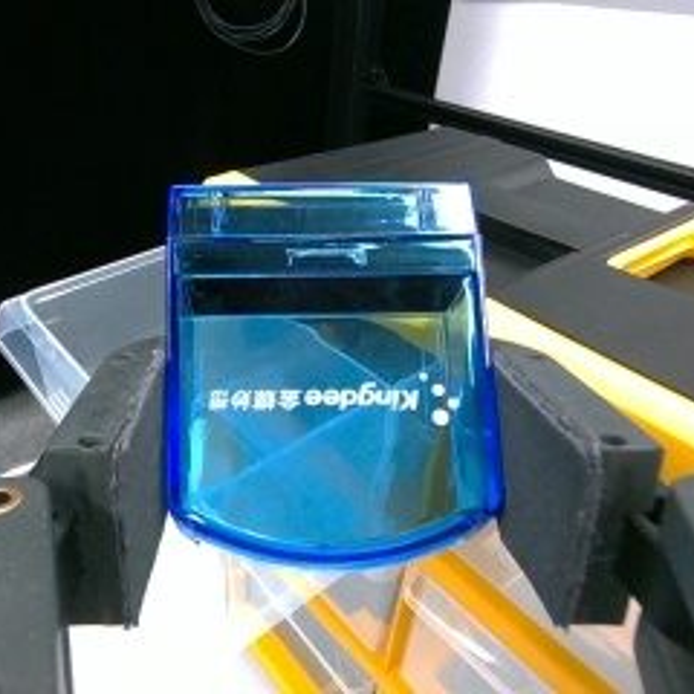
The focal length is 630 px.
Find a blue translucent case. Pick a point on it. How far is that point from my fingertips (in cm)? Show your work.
Where the fingertips would meet: pixel (319, 394), depth ≈ 11.2 cm
Blue translucent case: pixel (333, 464), depth ≈ 9.3 cm
Ahead = object depth - fingertip depth = 9.3 - 11.2 = -1.9 cm
Right of the fingertips ≈ 0.1 cm
Down from the fingertips ≈ 0.9 cm
Total distance = sqrt(ahead^2 + right^2 + down^2) = sqrt((-1.9)^2 + 0.1^2 + 0.9^2) = 2.1 cm
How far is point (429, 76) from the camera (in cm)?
127.9
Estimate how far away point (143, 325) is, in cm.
26.0
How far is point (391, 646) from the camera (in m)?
0.276
